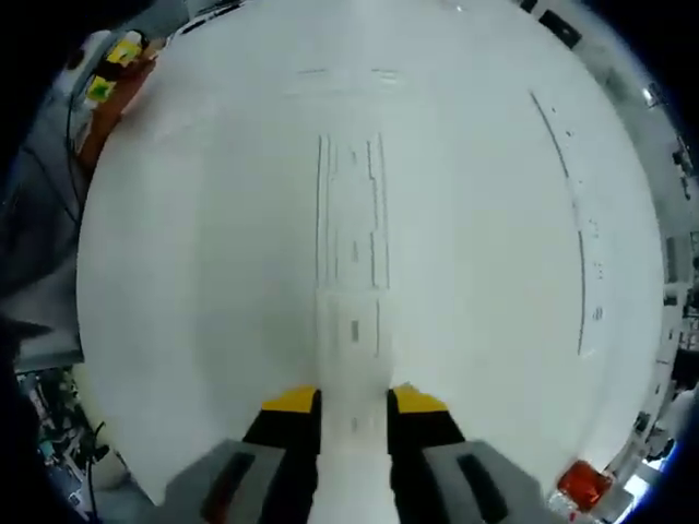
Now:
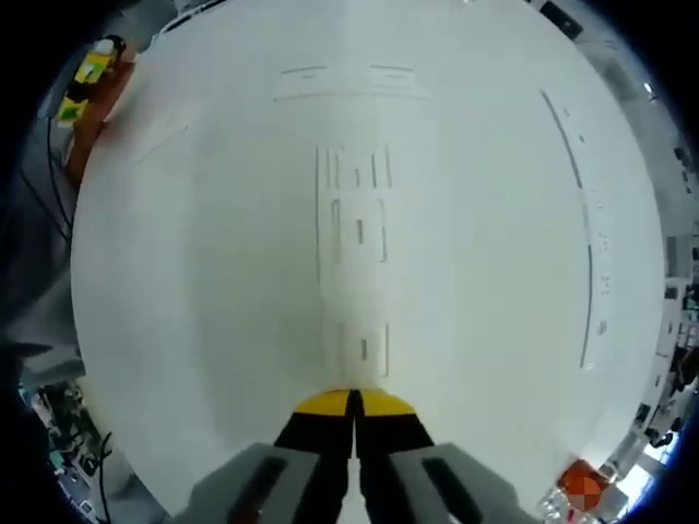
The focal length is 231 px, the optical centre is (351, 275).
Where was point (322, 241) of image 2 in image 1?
[319, 232]
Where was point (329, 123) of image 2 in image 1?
[330, 121]
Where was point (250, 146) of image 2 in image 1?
[254, 142]
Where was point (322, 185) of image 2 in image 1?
[321, 178]
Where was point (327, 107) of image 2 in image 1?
[328, 106]
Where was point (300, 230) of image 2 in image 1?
[298, 221]
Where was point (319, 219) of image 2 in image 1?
[317, 211]
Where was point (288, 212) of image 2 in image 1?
[287, 203]
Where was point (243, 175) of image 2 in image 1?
[245, 168]
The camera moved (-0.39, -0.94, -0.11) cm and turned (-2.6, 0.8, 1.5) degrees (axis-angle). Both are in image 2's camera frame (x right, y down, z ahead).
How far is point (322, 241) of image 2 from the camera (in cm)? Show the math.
Same point in image 1: (319, 232)
Lens distortion: small
With the camera's turn undone = (319, 232) rotated by (2.6, -0.8, -1.5) degrees = (314, 222)
Parallax in y = 222 - 241 = -19 px
Pixels from centre = 222 - 275 = -53 px
Depth = (focal length * move down - pixels from centre * move ahead) / parallax = (231 * (-0.94) - (-53) * (-0.11)) / (-19) = (-217.14 - 5.83) / (-19) = -222.97 / (-19) = 11.7 cm
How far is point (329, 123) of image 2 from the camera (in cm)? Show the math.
Same point in image 1: (330, 121)
Lens distortion: too large to triangulate
Depth ≈ 11.3 cm
